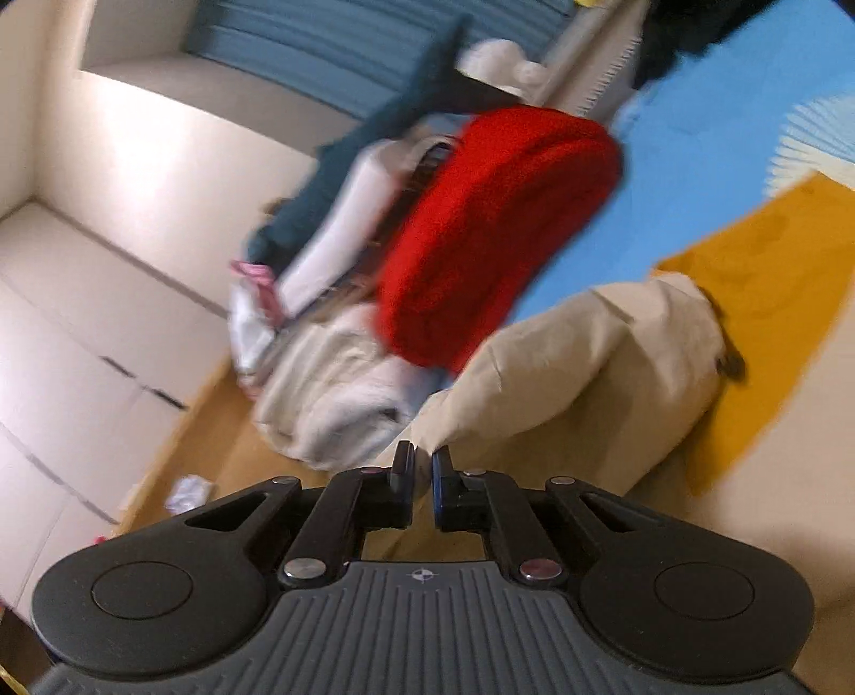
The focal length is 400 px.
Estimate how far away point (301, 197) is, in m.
0.897
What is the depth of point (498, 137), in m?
0.583
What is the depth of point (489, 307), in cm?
73.8
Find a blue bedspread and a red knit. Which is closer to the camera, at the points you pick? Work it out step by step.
Blue bedspread: pixel (701, 136), depth ≈ 37.3 cm
Red knit: pixel (527, 175), depth ≈ 54.8 cm
Comparison: 37.3 < 54.8
Closer to the camera: blue bedspread
